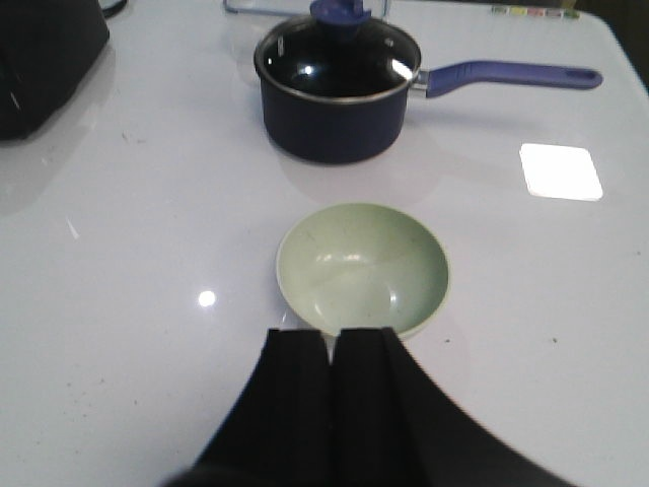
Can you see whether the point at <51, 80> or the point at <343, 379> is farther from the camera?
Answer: the point at <51, 80>
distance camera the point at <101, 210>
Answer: ~496 mm
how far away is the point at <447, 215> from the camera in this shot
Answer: ~489 mm
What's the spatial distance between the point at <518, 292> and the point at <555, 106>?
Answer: ~293 mm
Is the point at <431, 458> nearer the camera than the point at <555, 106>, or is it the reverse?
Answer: the point at <431, 458>
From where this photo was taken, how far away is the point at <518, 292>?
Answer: ~429 mm
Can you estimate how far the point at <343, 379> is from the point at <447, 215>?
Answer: ~413 mm
